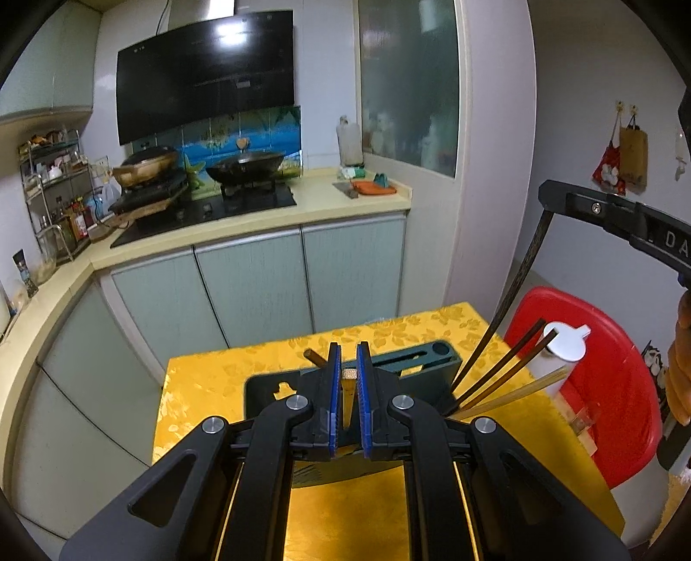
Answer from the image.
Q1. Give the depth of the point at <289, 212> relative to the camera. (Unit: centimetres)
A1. roughly 81.0 centimetres

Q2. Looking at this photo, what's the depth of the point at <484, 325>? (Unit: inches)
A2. roughly 20.0 inches

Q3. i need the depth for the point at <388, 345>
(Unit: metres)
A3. roughly 0.479 metres

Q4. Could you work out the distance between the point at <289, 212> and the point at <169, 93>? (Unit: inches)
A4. roughly 32.5 inches

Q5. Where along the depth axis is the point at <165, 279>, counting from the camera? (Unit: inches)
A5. roughly 30.1 inches

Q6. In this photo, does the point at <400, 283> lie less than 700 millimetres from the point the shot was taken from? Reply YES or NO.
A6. NO

